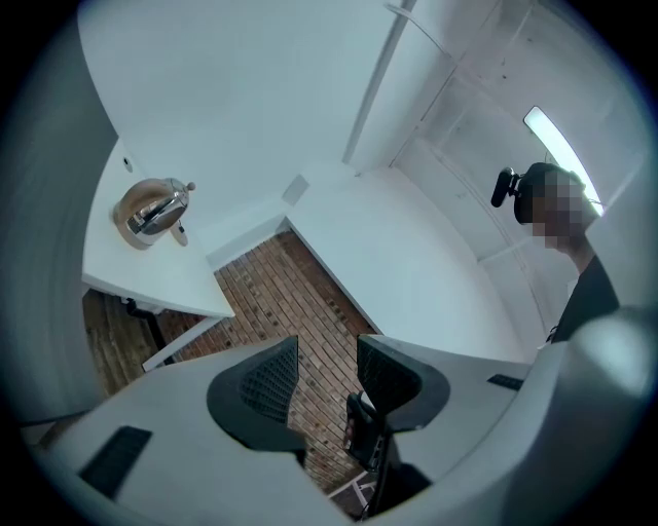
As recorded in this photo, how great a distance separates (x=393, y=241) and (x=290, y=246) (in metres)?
0.872

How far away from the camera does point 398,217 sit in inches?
56.18

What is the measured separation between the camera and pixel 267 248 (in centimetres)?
117.2

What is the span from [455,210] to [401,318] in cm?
154.3

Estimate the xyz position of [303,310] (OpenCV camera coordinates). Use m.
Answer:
(-0.175, 0.360, 1.062)

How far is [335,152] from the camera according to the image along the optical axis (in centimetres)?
113.2

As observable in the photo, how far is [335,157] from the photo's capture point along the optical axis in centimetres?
118.9

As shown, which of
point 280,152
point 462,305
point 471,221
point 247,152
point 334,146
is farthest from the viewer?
point 471,221

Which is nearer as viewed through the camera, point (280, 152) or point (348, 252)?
point (280, 152)

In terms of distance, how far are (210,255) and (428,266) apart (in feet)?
5.732

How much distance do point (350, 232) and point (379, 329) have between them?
0.757 meters

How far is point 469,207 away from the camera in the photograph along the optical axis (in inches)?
55.00

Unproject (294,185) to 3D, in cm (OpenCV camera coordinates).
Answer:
(-25.6, -56.5, 109.3)

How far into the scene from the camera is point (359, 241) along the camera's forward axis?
120.7cm

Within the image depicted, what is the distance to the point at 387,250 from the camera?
1241mm

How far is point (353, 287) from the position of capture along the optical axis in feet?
3.475

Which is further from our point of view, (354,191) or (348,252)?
(354,191)
